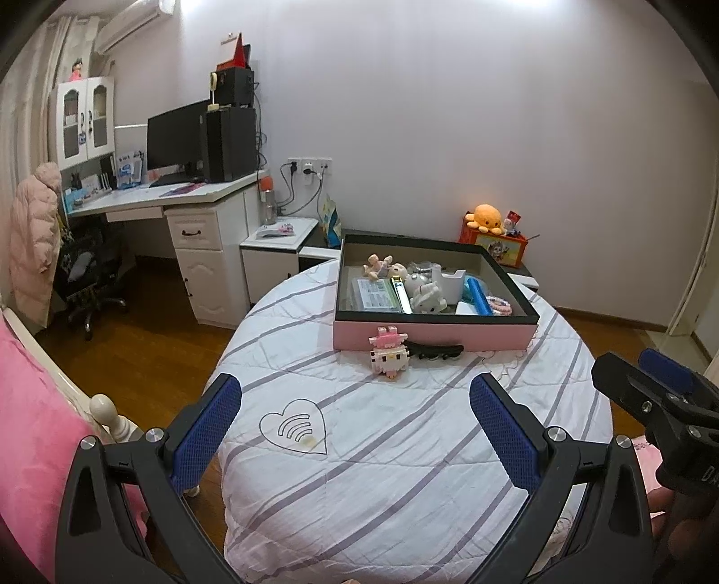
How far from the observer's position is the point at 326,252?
125.7 cm

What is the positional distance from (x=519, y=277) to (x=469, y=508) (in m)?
1.252

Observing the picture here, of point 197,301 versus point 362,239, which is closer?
point 362,239

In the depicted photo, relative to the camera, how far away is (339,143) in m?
1.273

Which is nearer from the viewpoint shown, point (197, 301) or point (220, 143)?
point (220, 143)

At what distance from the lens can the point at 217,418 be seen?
8.4 centimetres

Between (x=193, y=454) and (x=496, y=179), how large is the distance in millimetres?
1574

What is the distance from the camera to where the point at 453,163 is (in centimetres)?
124.2

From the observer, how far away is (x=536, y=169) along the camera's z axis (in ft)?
3.781

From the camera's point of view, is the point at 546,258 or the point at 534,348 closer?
the point at 534,348

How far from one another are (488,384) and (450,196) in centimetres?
144.0

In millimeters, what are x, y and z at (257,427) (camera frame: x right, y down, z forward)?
(-93, 128, 238)

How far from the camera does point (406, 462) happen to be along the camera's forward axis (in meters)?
0.217

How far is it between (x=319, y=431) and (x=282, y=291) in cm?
25.1

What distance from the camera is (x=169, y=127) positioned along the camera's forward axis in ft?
3.663

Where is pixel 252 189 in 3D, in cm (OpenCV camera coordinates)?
(-50.7, -54.1, 126.8)

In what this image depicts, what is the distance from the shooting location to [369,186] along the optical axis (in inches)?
54.19

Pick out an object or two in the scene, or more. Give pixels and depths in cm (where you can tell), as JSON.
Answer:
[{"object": "black hair clip", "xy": [435, 351], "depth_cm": 32.7}, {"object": "white holder", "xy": [452, 285], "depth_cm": 39.8}, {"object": "small plush doll", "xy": [379, 265], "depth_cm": 42.3}, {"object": "beaded bracelet", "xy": [498, 307]}, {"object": "round desk", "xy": [405, 449], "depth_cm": 22.8}]
